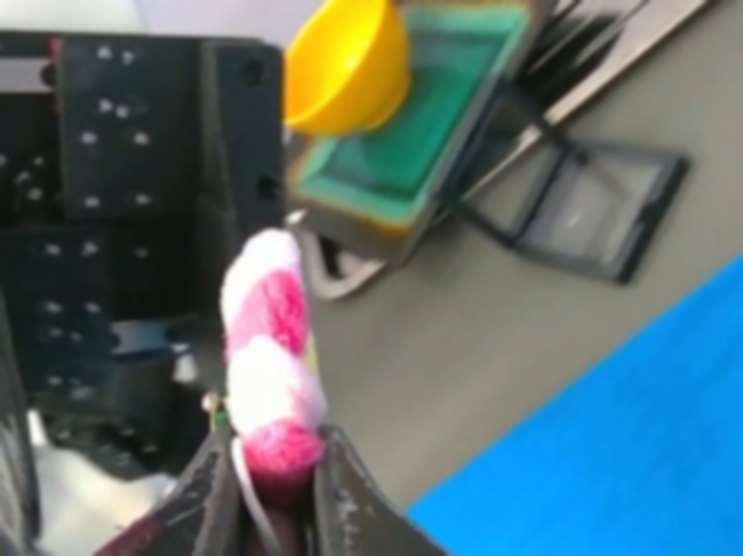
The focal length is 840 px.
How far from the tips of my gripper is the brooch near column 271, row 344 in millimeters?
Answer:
Approximately 30 mm
